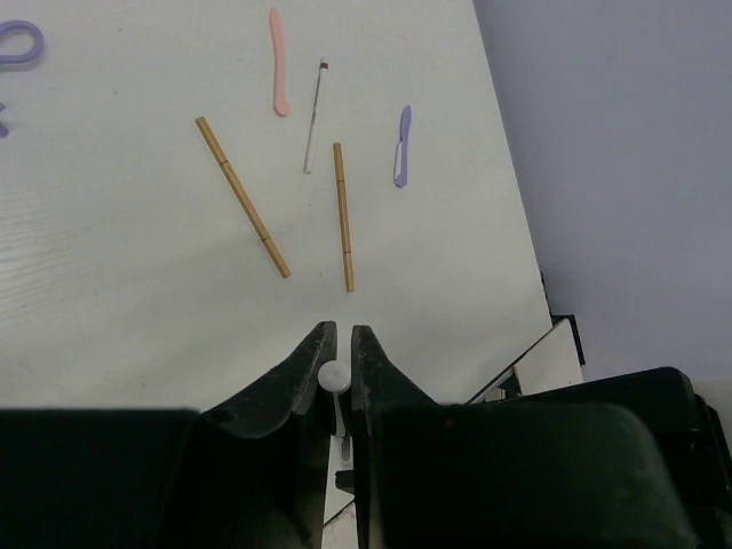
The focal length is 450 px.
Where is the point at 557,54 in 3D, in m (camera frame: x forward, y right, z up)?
(0.637, 0.282, 0.327)

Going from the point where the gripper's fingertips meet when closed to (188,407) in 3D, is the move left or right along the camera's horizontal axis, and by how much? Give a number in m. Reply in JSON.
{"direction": "left", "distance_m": 0.127}

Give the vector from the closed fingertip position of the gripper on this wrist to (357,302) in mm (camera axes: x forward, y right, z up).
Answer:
(310, 1, -5)

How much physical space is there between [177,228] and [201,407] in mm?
142

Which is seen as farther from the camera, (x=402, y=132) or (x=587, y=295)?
(x=587, y=295)

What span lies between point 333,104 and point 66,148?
24.9 centimetres

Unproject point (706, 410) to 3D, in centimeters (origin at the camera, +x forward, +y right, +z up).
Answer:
(14.6, 11.4, -4.3)

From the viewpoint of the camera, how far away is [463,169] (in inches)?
23.42

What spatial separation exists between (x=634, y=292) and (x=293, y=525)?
2.364ft

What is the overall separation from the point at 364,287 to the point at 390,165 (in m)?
0.146

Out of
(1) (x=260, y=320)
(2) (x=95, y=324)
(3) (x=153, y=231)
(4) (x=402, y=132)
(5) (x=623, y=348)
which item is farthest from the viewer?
(5) (x=623, y=348)

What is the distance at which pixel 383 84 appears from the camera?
508 millimetres

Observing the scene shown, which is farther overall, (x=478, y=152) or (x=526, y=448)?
(x=478, y=152)

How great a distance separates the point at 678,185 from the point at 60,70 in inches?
27.08

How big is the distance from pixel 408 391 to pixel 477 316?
52.2 cm

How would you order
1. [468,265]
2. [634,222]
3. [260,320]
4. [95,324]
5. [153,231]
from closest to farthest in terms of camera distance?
[95,324] → [153,231] → [260,320] → [468,265] → [634,222]

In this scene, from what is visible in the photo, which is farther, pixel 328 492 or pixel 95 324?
pixel 328 492

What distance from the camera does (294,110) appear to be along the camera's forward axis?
0.427 m

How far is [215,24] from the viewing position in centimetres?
38.0

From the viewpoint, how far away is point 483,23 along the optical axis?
2.280 feet

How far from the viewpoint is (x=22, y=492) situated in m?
0.030

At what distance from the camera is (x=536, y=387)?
2.187ft

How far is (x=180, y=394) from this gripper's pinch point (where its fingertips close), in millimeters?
243

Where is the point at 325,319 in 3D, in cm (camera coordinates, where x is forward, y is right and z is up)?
(43.3, -3.5, -3.7)

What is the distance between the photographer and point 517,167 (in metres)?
0.729

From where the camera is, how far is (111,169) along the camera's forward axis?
320mm

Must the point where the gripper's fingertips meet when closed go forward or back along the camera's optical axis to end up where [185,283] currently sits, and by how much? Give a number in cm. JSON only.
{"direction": "forward", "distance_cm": 20.0}
